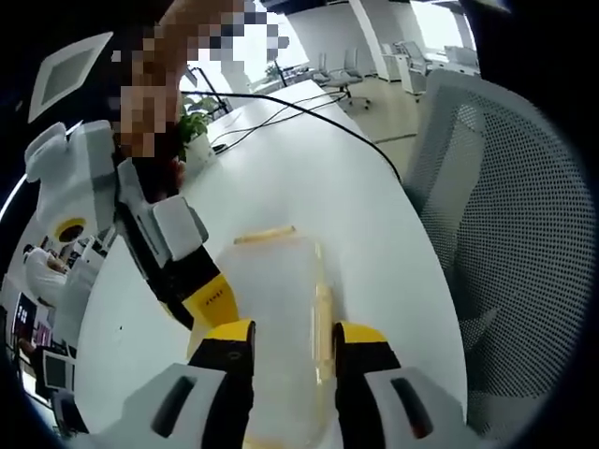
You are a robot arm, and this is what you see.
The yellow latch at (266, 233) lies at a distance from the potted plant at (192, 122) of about 560 millimeters.
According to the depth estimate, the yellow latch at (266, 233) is 285 millimeters from the camera.
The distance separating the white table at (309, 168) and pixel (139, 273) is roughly 474 millimeters.
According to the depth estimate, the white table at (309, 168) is 360 millimeters from the camera.
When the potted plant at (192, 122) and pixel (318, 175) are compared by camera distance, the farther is the potted plant at (192, 122).
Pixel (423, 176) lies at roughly 212 millimeters from the camera.
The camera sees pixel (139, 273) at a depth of 376 millimeters.
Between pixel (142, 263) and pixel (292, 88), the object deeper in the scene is pixel (292, 88).
